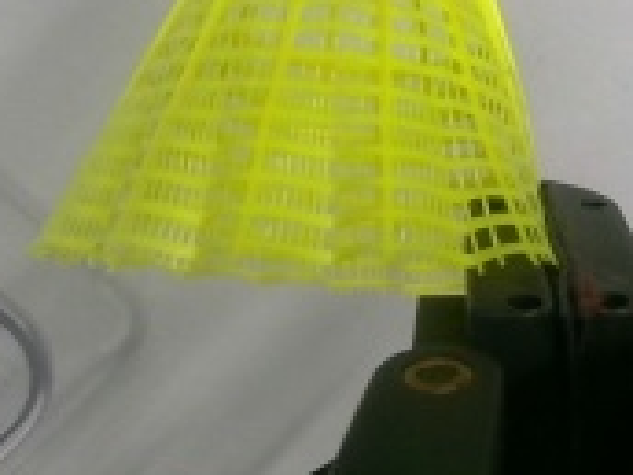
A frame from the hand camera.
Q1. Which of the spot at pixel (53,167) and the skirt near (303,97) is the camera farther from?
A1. The spot at pixel (53,167)

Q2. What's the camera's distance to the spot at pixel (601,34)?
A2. 19.3 cm

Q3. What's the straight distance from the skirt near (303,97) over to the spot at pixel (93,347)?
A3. 11.0 cm

